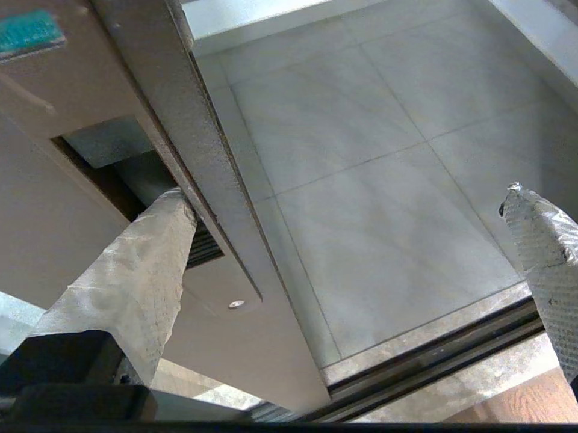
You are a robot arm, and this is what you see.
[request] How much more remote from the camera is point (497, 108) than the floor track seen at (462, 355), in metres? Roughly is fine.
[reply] approximately 0.4 m
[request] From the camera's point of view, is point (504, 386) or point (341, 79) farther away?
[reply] point (341, 79)
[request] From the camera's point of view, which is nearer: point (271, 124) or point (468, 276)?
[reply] point (468, 276)
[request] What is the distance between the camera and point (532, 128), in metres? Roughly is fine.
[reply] approximately 1.5 m
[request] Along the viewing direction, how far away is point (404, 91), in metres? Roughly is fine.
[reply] approximately 1.6 m
